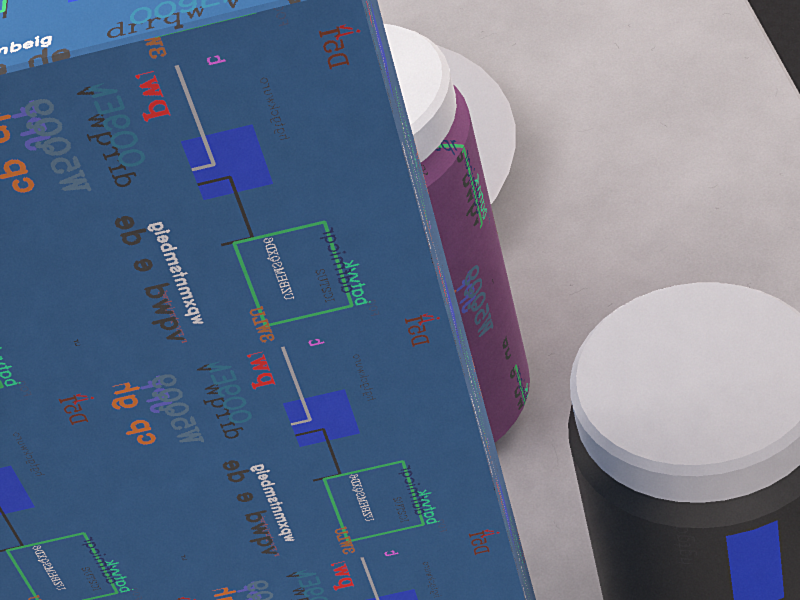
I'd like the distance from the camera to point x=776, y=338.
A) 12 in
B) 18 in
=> B) 18 in
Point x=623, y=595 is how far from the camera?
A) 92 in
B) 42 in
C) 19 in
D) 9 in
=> C) 19 in
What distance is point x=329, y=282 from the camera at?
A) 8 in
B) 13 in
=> B) 13 in
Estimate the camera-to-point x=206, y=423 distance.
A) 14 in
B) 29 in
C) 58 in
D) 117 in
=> A) 14 in
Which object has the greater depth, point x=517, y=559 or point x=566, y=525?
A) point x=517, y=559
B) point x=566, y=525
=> B) point x=566, y=525
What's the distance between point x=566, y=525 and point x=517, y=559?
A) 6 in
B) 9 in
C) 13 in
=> A) 6 in
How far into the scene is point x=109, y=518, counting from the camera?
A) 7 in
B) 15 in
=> B) 15 in
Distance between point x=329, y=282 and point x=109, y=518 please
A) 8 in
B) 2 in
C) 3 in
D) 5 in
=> C) 3 in
